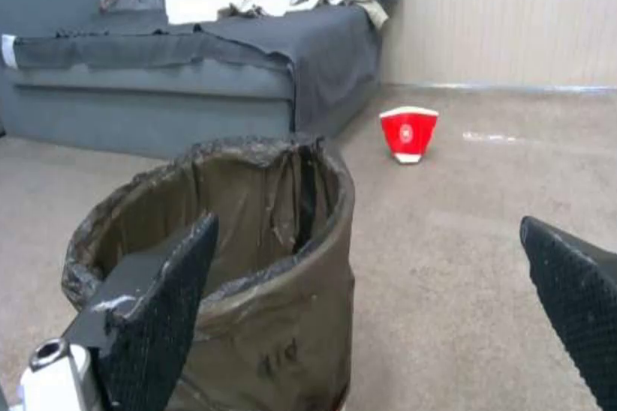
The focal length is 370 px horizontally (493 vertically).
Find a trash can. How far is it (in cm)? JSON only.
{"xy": [261, 391], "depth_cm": 29.3}
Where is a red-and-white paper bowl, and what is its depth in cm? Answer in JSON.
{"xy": [409, 124], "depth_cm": 97.6}
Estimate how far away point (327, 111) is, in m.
1.051
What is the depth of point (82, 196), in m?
1.052
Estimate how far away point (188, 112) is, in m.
1.057
